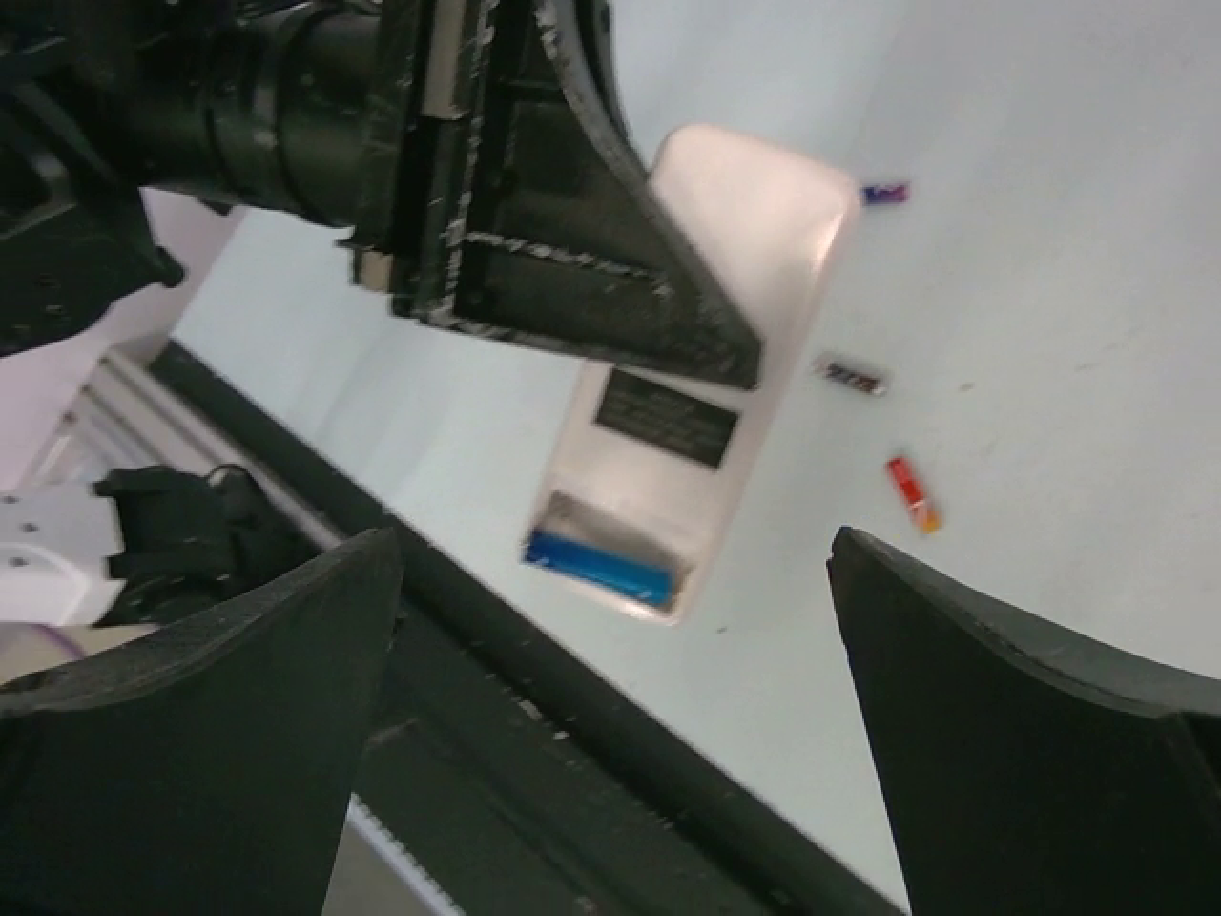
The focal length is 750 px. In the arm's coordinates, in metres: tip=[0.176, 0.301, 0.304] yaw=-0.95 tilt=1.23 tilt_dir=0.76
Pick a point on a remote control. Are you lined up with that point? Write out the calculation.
Remote control: pixel (779, 229)
Where the gripper would land if it went straight down: (707, 593)
Gap right in the picture ~ 0.034 m
Gap up in the picture ~ 0.082 m
Picture right, in the arm's axes = (cos(yaw), sin(yaw)) = (cos(-0.95), sin(-0.95)) = (0.582, -0.813)
Picture up, in the arm's axes = (-sin(yaw), cos(yaw)) = (0.813, 0.582)
Move = gap right * picture right + gap up * picture up = 0.034 * (0.582, -0.813) + 0.082 * (0.813, 0.582) = (0.086, 0.020) m
Target = tip + move = (0.176, 0.301) + (0.086, 0.020) = (0.262, 0.321) m
Distance to move = sqrt(0.086**2 + 0.020**2) = 0.088 m
Lined up (within 0.02 m)? 0.088 >= 0.02, so no
